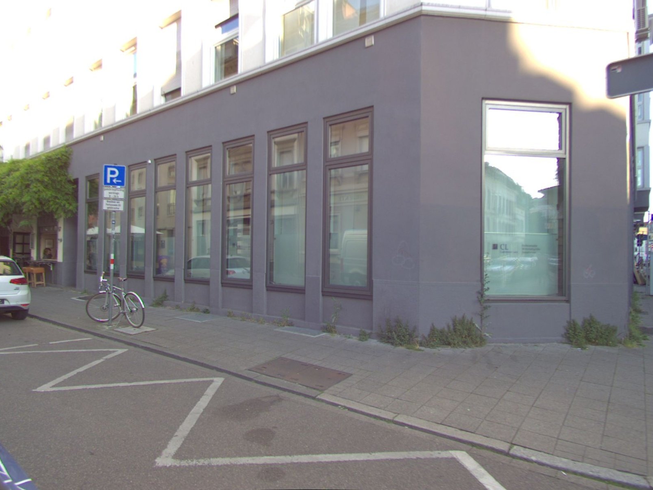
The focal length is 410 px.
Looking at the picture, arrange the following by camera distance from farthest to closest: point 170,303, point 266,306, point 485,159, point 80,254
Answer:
point 80,254, point 170,303, point 266,306, point 485,159

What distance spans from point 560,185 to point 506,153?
1.13m

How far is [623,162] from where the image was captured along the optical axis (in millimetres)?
6824

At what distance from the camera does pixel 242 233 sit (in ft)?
32.0

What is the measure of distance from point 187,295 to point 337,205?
15.3 ft

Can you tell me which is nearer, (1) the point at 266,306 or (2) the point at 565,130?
(2) the point at 565,130

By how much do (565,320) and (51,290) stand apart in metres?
15.8

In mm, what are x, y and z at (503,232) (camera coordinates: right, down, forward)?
(2958, -192, 6919)

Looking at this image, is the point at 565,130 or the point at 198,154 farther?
the point at 198,154

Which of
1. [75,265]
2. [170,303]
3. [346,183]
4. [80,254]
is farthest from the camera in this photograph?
[75,265]

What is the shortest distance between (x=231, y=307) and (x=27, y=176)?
10211 millimetres

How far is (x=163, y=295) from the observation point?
34.7 feet

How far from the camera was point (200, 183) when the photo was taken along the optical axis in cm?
965

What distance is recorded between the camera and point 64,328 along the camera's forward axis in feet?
27.2

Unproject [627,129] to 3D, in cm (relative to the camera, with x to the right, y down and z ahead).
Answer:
(490, -183, 681)

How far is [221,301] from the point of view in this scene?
9.18 meters

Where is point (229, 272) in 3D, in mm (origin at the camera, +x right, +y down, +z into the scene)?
(-2247, 616, 9343)

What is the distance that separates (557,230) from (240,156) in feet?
22.4

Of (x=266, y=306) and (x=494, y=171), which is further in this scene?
(x=266, y=306)

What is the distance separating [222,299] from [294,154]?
3.57 m

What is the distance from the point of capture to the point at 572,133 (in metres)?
6.72

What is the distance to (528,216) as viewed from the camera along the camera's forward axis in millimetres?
7066

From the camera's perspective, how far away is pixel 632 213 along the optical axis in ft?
22.6
